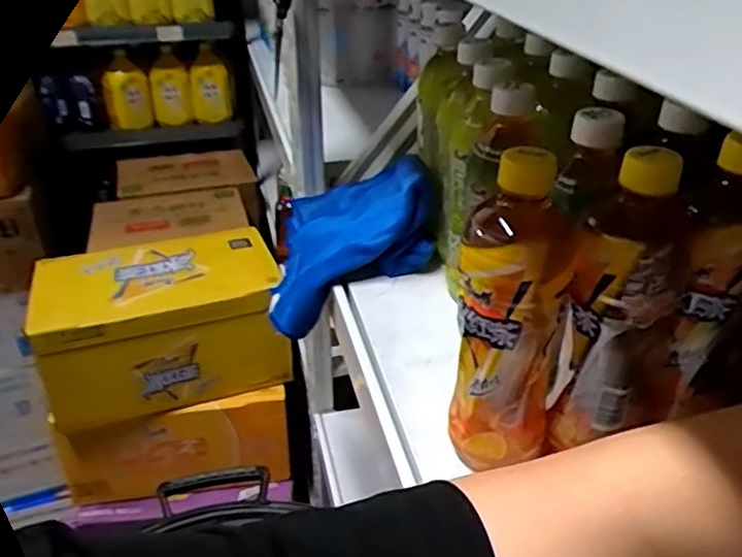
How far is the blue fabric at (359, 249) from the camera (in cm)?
70.9
